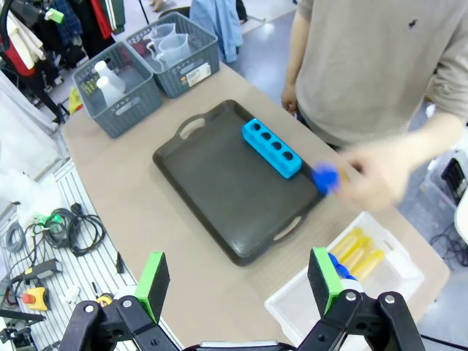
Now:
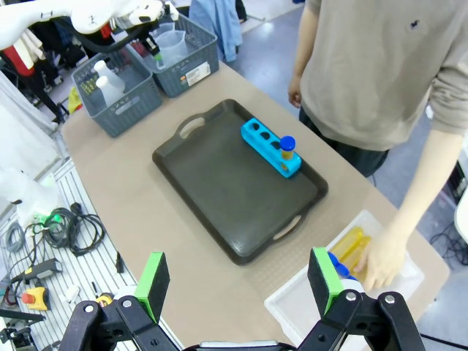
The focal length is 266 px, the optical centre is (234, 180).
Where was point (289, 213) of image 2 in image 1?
[289, 213]
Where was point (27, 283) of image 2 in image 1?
[27, 283]
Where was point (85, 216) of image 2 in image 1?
[86, 217]
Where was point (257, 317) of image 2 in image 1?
[257, 318]
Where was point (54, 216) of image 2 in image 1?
[54, 216]
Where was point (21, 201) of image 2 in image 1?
[21, 202]
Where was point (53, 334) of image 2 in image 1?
[53, 334]
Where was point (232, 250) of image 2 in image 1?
[233, 251]
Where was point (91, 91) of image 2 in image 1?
[91, 92]
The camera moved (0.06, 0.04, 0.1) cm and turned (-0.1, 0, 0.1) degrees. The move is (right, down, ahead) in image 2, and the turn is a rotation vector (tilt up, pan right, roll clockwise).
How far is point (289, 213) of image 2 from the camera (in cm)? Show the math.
Match in image 1: (289, 213)
Lens distortion: small
With the camera's turn undone = (289, 213) rotated by (0.1, 0, -0.1) degrees = (289, 212)
Shift in y = 212 - 213 = -1 px, too small to triangulate
Depth by eye: about 60.9 cm
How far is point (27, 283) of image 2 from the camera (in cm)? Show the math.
Match in image 1: (27, 283)
Lens distortion: too large to triangulate
Depth by eye: about 69.5 cm
